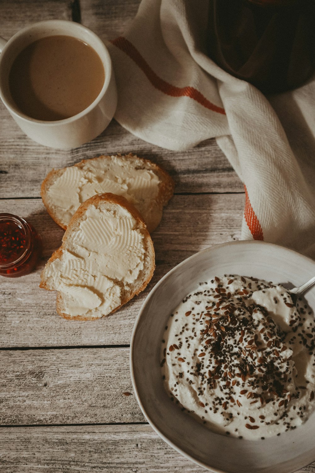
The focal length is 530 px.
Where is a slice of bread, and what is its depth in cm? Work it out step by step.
Position in the image: (106, 180)
Edges: (40, 189), (173, 184)
Apparent size = sqrt((173 - 40)**2 + (189 - 184)**2) = 133 px
Actual size ~ 11.3 cm
Distance from the camera = focal length * actual size / apparent size = 530 * 11.3 / 133 = 45.0 cm
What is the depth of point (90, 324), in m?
0.446
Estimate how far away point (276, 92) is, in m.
0.453
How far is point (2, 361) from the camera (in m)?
0.449
